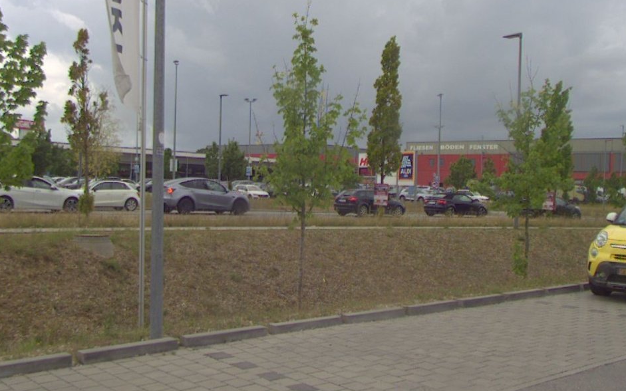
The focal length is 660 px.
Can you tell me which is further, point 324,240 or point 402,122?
point 402,122

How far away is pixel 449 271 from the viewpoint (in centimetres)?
1942

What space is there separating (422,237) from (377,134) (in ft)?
22.5

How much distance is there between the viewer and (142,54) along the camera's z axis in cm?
1145

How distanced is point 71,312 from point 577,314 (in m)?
8.15

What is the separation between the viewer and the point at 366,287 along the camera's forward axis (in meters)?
16.8

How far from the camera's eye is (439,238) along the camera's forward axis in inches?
847

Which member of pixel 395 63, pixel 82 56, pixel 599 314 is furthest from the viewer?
pixel 395 63

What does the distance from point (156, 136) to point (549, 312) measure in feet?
18.4

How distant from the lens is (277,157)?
43.2ft

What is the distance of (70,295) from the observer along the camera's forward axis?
1177 centimetres

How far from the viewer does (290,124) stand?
515 inches

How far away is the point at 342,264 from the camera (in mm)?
17489

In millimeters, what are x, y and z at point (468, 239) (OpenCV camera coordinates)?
(5018, 1396, 22125)

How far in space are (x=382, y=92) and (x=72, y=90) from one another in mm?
12401

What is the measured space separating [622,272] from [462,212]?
21.7 m

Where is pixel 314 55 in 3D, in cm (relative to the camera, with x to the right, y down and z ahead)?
(2, -265, 1301)

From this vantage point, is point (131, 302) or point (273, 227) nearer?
point (131, 302)

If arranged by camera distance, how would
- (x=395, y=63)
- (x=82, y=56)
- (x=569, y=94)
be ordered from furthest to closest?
(x=569, y=94) → (x=395, y=63) → (x=82, y=56)

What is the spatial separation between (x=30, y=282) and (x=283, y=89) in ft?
19.4

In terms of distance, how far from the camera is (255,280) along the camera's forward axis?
1485cm

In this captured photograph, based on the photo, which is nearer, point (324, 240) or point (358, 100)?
point (358, 100)

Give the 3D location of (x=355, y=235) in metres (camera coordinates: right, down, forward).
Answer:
(1.20, 1.12, 19.56)
